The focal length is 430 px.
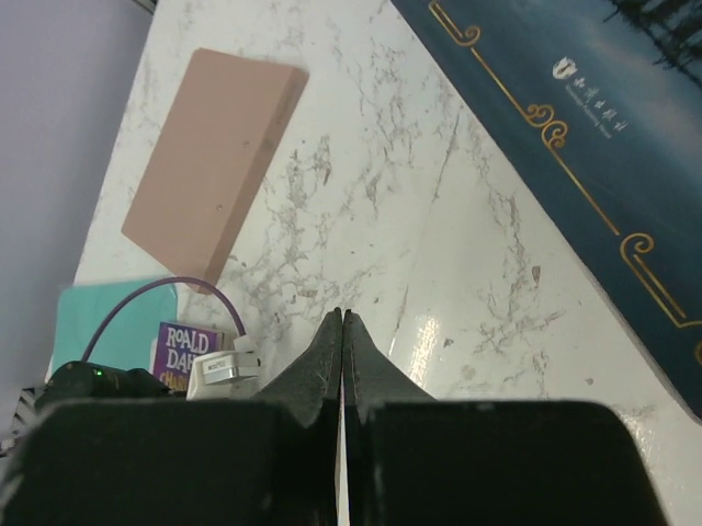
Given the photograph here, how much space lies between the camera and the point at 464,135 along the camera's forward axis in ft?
1.386

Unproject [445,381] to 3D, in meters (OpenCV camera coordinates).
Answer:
(0.090, 0.109, 0.396)

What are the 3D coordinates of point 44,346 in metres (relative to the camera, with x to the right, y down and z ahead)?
(-0.547, 0.149, 0.761)

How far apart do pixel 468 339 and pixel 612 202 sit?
31.2 centimetres

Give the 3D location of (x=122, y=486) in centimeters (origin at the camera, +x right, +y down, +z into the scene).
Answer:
(-1.6, 1.6, 3.1)

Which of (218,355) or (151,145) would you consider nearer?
(218,355)

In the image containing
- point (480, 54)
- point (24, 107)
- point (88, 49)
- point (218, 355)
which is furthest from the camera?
point (88, 49)

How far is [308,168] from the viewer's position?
20.11 inches

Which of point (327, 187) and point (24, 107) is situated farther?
point (24, 107)

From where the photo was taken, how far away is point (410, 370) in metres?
0.414

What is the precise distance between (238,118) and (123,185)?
0.264 m

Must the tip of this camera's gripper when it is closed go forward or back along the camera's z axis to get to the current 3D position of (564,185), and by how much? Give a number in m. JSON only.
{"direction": "back", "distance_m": 0.048}

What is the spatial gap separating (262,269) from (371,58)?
0.277 metres

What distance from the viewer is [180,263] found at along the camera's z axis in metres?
0.575

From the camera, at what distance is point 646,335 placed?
0.088 m

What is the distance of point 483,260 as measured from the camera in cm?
39.6

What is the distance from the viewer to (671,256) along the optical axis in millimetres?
88

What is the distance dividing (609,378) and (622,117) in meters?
0.304

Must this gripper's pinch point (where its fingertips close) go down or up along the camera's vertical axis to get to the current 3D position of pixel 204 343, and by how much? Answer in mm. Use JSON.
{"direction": "down", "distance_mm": 76}

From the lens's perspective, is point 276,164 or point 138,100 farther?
point 138,100

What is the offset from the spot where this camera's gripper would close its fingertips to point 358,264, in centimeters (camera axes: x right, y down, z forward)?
(1.2, -2.0, 31.0)

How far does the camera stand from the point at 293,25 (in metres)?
0.559

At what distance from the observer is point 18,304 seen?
70.9 centimetres

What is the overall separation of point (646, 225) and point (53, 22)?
0.846 m

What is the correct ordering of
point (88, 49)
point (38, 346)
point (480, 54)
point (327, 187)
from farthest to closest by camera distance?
1. point (38, 346)
2. point (88, 49)
3. point (327, 187)
4. point (480, 54)

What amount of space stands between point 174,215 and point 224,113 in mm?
157

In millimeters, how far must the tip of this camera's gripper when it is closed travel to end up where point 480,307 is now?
272
